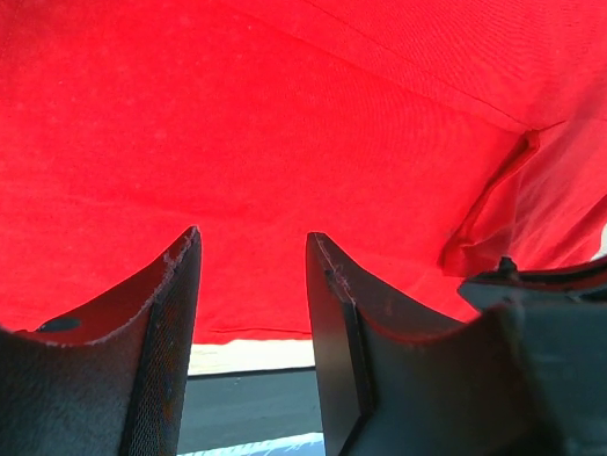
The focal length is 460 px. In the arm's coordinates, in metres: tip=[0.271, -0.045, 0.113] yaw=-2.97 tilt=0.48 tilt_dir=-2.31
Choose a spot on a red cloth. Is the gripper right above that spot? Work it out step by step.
Red cloth: pixel (397, 78)
Spot straight below the gripper: (180, 112)
Offset right in the picture: about 0.130 m
Offset up in the picture: about 0.000 m
Picture right, in the arm's axes = (cos(yaw), sin(yaw)) = (cos(-2.97), sin(-2.97)) = (-0.985, -0.171)
Picture up, in the arm's axes = (-sin(yaw), cos(yaw)) = (0.171, -0.985)
Move = offset right * picture right + offset up * picture up = 0.130 * (-0.985, -0.171) + 0.000 * (0.171, -0.985) = (-0.128, -0.022) m
New position = tip + move = (0.271, -0.045) + (-0.128, -0.022) = (0.143, -0.067) m
Distance to move = sqrt((-0.128)^2 + (-0.022)^2) = 0.130 m
Lined up (within 0.02 m)? 0.130 >= 0.02, so no
